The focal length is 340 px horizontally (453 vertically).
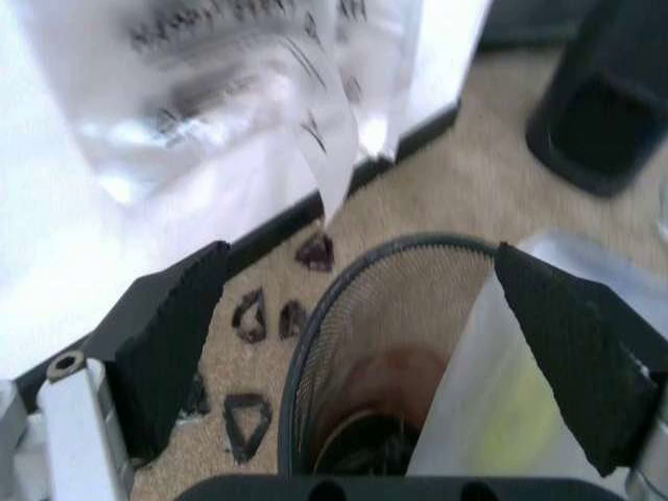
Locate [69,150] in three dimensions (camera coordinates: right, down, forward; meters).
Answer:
(-0.223, -0.064, 0.285)

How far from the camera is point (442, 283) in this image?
28.8 centimetres

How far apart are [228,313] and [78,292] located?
18.1 centimetres

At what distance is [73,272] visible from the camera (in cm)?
34.7

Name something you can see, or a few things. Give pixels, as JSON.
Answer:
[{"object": "bag", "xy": [521, 408]}]

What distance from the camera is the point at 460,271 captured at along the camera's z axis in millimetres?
276

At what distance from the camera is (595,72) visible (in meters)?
0.64

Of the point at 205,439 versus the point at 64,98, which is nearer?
the point at 64,98

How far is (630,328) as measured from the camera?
0.08 metres

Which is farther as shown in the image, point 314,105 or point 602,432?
point 314,105

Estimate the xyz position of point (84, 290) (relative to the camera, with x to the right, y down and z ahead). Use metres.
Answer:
(-0.270, 0.032, 0.367)

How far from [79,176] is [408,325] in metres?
0.32

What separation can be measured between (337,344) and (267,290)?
0.862 feet

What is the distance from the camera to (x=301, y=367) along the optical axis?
0.668ft

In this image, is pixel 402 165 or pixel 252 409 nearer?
pixel 252 409

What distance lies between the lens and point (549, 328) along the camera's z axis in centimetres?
9.8

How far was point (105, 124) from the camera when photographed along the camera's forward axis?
286 mm

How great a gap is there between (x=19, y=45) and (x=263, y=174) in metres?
0.26
